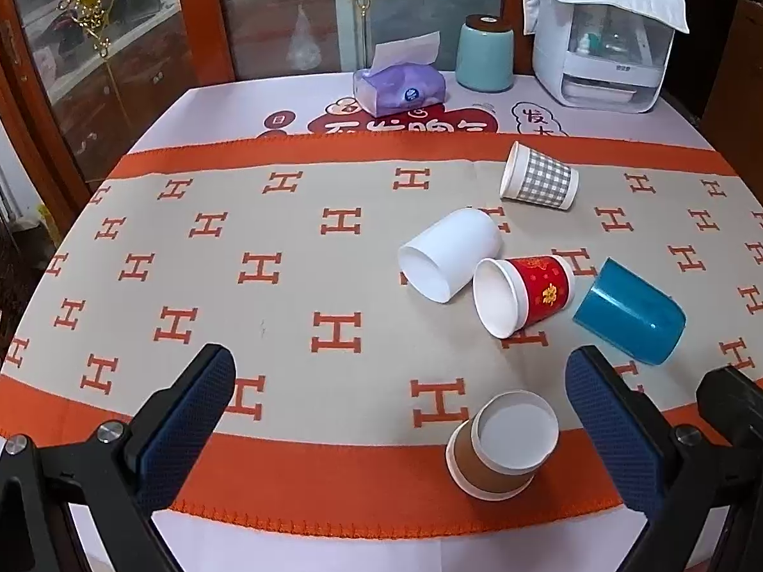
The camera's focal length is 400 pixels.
Prompt: If a tool sweeps the tissue pack located at (402, 87) leftward in the camera image, does the tissue pack located at (402, 87) get closer to the white appliance located at (605, 18)?
Response: No

Prompt: If the image were flipped so that left becomes right, which side of the white appliance located at (605, 18) would the white plastic cup located at (438, 261) be on, right or left?
Response: Right

Prompt: Seen through the front of a slide of this image, which side holds the red paper cup located at (516, 293), left or right?
Response: Right

Prompt: Taking the top-left corner as the origin, which would have the minimum y pixel coordinate, the white appliance located at (605, 18) or the red paper cup located at (516, 293)?
Response: The white appliance

Prompt: If a level laser beam moves downward across the image from its top, which of the white plastic cup located at (438, 261) or the white appliance located at (605, 18) does it cross first?
Response: The white appliance

Prompt: If a lidar swept both from the same distance, which of the red paper cup located at (516, 293) or the white appliance located at (605, 18) would it hit with fewer beams?
Response: The red paper cup

